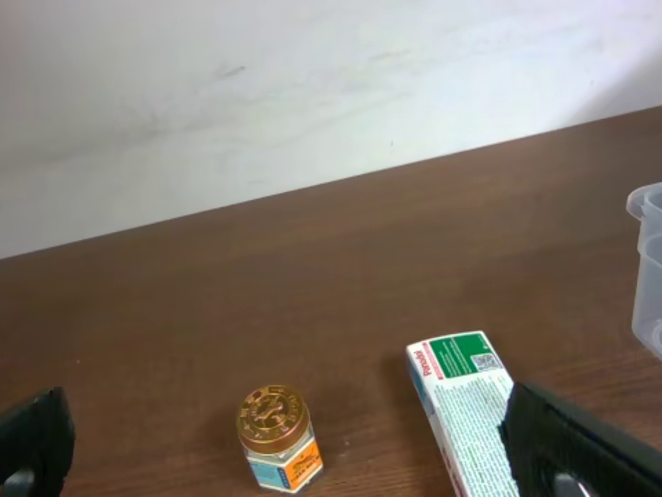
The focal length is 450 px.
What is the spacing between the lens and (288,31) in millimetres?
536

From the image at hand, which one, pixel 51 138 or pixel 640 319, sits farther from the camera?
pixel 51 138

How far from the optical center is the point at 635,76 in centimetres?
62.3

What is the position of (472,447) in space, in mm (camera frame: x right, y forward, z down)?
(71, 233, 101)

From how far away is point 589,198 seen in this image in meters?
0.47

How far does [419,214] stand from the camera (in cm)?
51.0

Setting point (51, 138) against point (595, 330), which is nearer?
point (595, 330)

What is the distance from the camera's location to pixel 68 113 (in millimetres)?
545

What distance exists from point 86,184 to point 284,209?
0.28m

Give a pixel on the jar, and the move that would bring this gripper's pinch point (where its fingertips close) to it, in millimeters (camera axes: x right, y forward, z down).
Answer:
(279, 431), offset (-18, 137, 61)

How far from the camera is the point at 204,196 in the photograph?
624mm

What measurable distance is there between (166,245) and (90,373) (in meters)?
0.22

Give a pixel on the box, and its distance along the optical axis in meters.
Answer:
(466, 401), 0.256 meters

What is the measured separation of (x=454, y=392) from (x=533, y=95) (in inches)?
19.50

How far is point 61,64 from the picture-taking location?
0.52 m

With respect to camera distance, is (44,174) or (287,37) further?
(44,174)

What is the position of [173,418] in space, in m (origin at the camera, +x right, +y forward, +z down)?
(-0.115, 0.316, 0.124)

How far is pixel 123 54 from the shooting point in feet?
1.71

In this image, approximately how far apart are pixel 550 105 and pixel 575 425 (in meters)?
0.65
